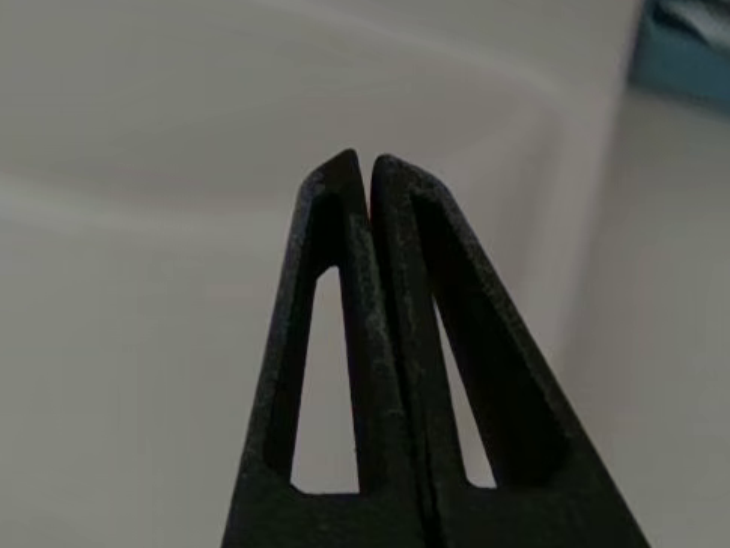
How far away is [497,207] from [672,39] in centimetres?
10.6

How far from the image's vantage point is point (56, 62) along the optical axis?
1.239 ft

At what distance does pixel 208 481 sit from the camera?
355mm

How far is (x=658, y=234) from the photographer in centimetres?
37.5

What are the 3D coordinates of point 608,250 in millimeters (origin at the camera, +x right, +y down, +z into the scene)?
(91, -9, 369)

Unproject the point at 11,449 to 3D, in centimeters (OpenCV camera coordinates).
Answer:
(-13.5, 6.7, 36.3)

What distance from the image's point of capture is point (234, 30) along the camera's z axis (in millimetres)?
351

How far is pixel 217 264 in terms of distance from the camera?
396 millimetres

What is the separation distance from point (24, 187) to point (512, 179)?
0.711ft

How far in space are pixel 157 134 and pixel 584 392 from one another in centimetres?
19.3

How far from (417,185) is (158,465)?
0.862ft

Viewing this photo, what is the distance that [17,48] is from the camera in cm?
37.8

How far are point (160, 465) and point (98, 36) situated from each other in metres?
0.165

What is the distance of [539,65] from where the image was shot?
0.337 m

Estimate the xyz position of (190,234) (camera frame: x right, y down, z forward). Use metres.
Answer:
(-0.074, -0.017, 0.404)

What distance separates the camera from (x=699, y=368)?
1.150 feet

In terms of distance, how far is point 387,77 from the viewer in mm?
349
